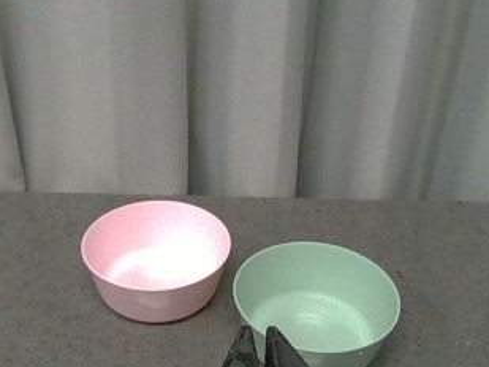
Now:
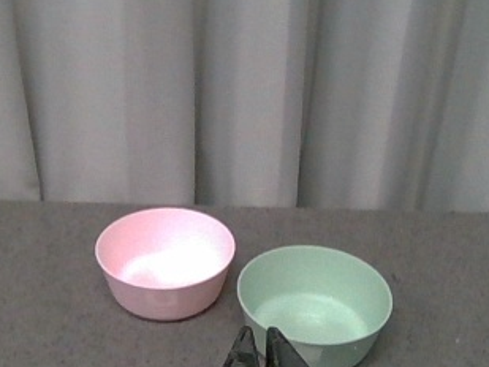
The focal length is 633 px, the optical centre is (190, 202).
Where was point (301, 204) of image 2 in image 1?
[300, 194]
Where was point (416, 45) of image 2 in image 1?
[425, 25]
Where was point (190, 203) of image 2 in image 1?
[183, 193]
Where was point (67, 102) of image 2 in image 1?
[51, 86]
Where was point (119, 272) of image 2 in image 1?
[106, 272]
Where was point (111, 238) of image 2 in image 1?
[98, 234]
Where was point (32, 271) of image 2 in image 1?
[15, 268]
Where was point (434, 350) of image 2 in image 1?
[444, 354]
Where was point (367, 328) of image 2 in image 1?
[373, 331]
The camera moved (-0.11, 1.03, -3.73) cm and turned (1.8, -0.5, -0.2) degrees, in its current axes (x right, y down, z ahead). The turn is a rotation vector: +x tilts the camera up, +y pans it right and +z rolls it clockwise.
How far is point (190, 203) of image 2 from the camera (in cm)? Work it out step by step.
Same point in image 1: (183, 193)
Lens distortion: small
With the camera's turn undone = (183, 193) rotated by (-1.8, 0.5, 0.2) degrees = (189, 213)
Shift in y = 213 − 203 = 10 px
Pixels from centre = 213 − 202 = 11 px
Depth = (focal length × move down − pixels from centre × move ahead) / shift = (633 × 1.03 − 11 × (-3.73)) / 10 = (651.99 − (-41.03)) / 10 = 693.02 / 10 = 69.3 cm
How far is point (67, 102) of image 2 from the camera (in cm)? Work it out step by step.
Same point in image 1: (51, 86)
Lens distortion: small
With the camera's turn undone = (51, 86) rotated by (-1.8, 0.5, 0.2) degrees = (58, 106)
Shift in x = 58 − 67 = -9 px, too small to triangulate
Estimated depth ≈ 64.1 cm
